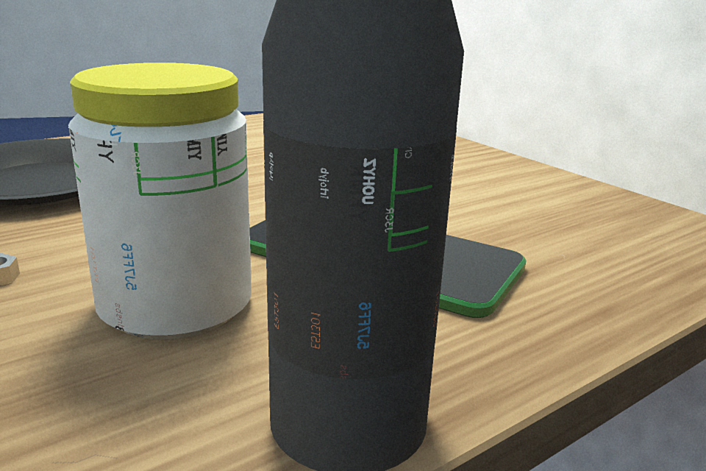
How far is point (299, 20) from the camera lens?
168 mm

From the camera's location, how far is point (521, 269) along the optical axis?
35.8cm

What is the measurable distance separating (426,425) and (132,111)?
16.3 centimetres

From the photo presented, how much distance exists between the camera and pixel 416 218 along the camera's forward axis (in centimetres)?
18.6

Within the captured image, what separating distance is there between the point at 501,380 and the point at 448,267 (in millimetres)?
91

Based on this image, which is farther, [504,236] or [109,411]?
[504,236]

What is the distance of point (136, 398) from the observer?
0.826 ft

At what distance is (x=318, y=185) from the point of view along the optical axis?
179mm

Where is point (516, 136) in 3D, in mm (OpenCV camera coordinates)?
(151, -91, 590)

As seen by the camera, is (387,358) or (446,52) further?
(387,358)

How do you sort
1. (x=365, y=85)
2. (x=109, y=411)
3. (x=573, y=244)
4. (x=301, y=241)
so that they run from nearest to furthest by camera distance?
(x=365, y=85), (x=301, y=241), (x=109, y=411), (x=573, y=244)

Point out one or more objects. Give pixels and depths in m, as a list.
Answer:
- jar (162, 196): 0.258 m

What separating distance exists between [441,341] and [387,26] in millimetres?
172

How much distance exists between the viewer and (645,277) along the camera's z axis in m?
0.367

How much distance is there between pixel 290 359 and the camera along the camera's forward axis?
0.208m

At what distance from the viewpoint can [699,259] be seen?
39.2 cm

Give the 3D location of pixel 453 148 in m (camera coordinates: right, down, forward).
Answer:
(0.030, -0.026, 0.192)

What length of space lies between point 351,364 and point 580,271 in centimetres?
21.8
